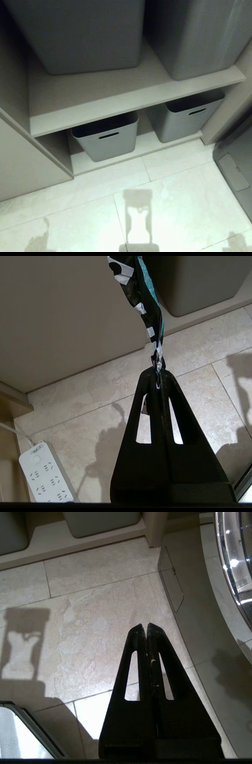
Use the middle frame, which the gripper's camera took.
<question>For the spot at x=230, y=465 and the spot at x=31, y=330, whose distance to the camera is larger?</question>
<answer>spot at x=230, y=465</answer>
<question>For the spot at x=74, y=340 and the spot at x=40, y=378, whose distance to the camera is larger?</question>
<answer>spot at x=40, y=378</answer>
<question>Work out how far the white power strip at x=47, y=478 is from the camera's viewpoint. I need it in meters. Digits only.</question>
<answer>0.594</answer>
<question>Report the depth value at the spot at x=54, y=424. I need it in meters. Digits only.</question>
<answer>0.668</answer>
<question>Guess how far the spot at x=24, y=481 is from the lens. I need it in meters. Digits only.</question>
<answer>0.620</answer>
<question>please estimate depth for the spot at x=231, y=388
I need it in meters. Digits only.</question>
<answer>0.653</answer>
